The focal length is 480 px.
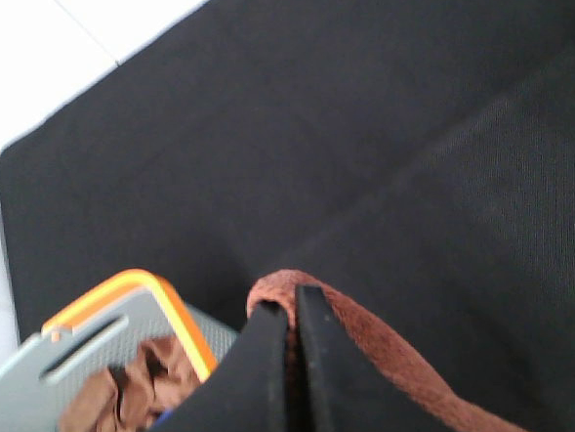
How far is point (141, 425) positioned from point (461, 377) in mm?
358

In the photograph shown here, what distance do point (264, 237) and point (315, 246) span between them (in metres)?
0.081

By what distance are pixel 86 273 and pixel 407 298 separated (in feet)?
1.674

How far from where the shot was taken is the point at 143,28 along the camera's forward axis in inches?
39.39

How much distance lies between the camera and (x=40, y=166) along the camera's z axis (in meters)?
0.963

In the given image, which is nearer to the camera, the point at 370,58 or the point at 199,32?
the point at 370,58

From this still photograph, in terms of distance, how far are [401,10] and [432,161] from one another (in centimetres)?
29.6

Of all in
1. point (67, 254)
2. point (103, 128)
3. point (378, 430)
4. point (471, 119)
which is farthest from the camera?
point (103, 128)

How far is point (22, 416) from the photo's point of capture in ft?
1.809

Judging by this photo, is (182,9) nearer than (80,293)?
No

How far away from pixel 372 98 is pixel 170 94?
1.320ft

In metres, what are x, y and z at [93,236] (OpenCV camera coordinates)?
(-0.324, 0.033, 0.812)

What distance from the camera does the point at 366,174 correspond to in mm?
652

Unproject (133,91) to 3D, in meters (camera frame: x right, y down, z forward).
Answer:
(-0.307, -0.248, 0.953)

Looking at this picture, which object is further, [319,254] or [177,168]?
[177,168]

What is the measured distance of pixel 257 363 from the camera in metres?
0.083

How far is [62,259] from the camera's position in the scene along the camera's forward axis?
81.8 centimetres

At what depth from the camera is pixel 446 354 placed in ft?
1.696

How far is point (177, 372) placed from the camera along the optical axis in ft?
1.817

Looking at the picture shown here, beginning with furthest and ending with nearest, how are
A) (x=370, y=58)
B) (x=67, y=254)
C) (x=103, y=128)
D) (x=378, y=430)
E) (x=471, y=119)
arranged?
(x=103, y=128), (x=67, y=254), (x=370, y=58), (x=471, y=119), (x=378, y=430)

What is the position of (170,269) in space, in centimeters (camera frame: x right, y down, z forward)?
(-17.2, 7.8, 71.4)

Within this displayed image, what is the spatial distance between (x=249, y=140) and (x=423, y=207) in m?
0.306

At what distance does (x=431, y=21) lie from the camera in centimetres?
72.7
